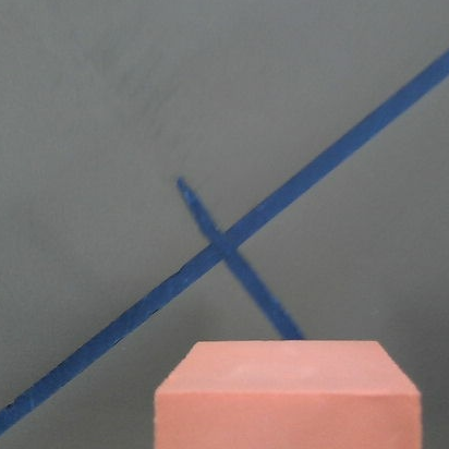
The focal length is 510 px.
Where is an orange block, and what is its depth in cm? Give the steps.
Location: (242, 403)
Edge pixels: (155, 403), (419, 403)
Apparent span = 419 - 155 = 264 px
True span ≈ 6.2 cm
Distance = focal length · true span / apparent span = 510 · 6.2 / 264 = 12.0 cm
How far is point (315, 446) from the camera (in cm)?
11.7
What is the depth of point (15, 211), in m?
0.26
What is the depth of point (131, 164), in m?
0.25
